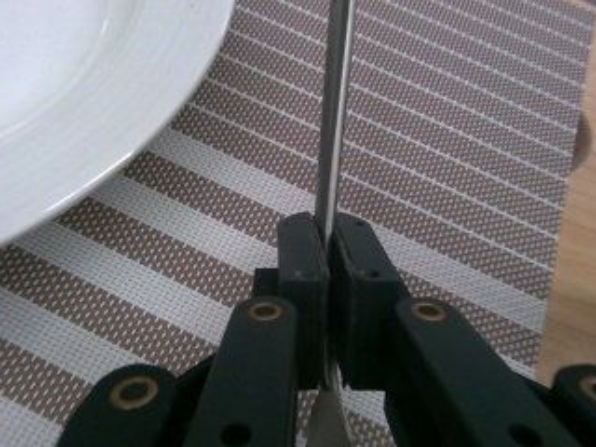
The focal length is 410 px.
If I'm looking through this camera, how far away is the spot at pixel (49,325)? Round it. 11 centimetres.
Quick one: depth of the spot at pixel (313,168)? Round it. Its depth is about 14 centimetres.
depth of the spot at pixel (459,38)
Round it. The camera is 17 centimetres from the spot at pixel (459,38).
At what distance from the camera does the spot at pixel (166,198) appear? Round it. It's 13 centimetres away.
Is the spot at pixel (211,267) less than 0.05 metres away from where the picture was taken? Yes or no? No.
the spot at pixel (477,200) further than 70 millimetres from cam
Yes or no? Yes.
